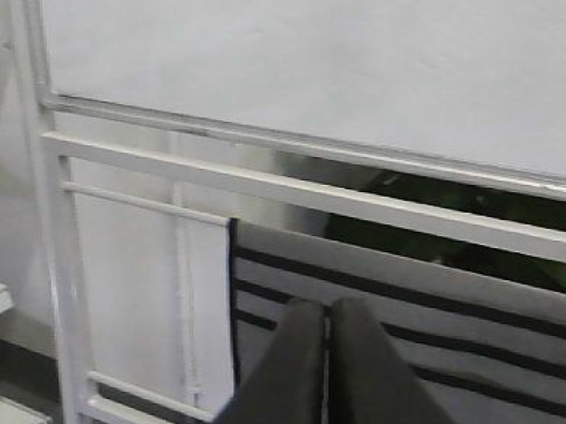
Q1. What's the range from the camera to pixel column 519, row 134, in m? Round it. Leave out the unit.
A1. 0.58

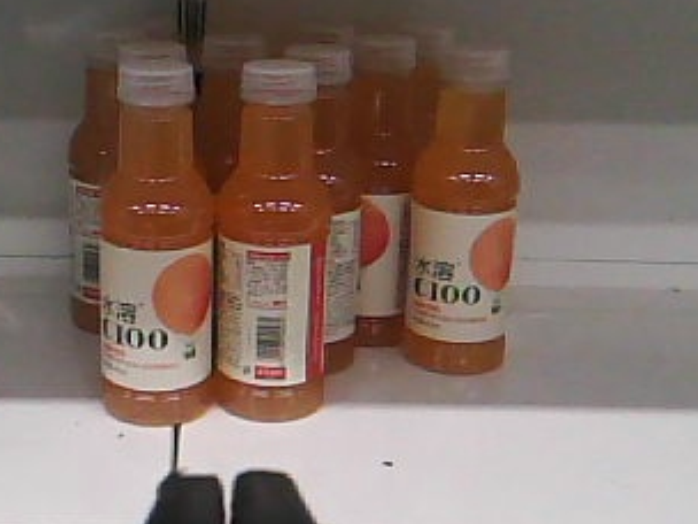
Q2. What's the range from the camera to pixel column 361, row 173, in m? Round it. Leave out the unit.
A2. 0.69

